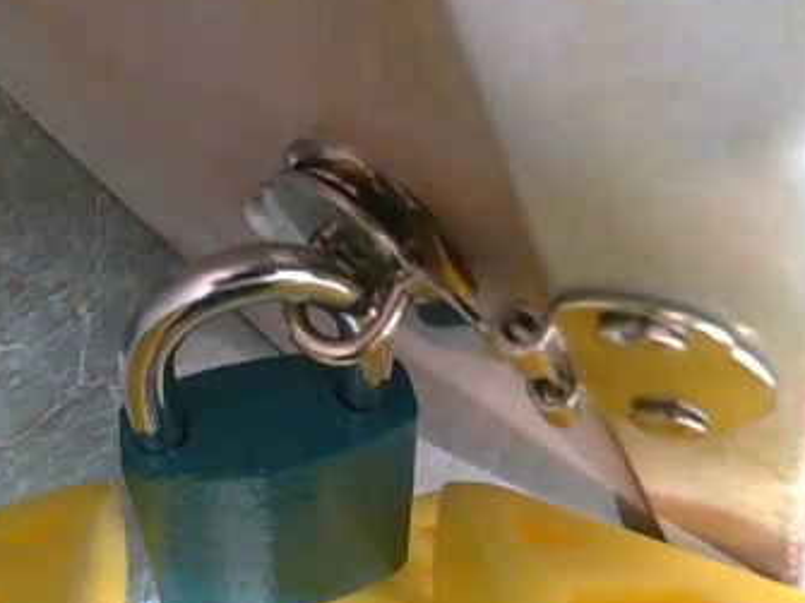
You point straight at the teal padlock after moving 0.0 cm left and 1.2 cm up.
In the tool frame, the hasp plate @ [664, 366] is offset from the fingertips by 2.8 cm right, 3.1 cm up and 1.4 cm back.
